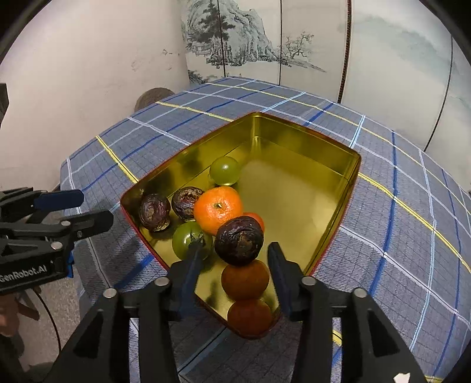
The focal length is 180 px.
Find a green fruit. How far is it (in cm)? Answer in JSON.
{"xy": [224, 171], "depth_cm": 20.2}
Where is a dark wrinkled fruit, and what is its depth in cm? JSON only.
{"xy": [239, 238], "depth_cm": 11.4}
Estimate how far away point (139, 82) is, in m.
1.208
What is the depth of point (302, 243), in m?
0.169
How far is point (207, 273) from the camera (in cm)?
15.5
